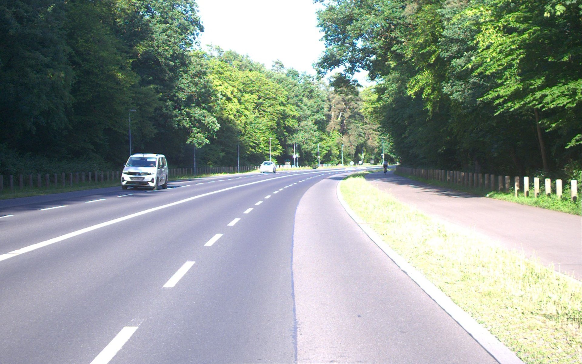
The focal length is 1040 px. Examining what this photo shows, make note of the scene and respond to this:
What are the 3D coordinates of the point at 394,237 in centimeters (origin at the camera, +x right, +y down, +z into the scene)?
(208, 115, 2041)

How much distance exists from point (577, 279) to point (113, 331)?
632 centimetres

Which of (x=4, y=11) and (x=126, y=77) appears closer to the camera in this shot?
(x=4, y=11)

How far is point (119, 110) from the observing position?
7101 cm

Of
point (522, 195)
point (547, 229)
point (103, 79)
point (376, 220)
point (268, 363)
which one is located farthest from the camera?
point (103, 79)

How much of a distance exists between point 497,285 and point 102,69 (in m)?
62.2

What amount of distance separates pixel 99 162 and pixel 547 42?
151ft

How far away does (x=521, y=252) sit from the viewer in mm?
16572

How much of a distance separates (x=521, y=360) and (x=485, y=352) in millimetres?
411

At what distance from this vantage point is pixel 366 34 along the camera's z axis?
234ft

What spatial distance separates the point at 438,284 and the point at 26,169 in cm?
4612

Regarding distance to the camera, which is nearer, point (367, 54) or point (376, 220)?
point (376, 220)

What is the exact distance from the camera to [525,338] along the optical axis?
353 inches

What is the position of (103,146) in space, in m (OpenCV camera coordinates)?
(-13.99, -2.37, 78.18)

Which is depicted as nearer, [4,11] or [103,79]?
[4,11]

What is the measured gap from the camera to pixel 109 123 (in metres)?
73.9

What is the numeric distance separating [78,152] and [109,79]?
598 cm

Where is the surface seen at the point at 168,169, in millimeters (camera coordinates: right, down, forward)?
(-6176, -453, 53120)

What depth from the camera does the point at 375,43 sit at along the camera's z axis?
59.1 meters

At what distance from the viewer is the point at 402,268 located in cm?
1477

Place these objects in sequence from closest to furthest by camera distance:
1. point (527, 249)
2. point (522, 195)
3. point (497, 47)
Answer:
point (527, 249), point (497, 47), point (522, 195)

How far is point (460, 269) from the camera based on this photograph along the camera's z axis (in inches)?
565

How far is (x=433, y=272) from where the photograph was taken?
556 inches
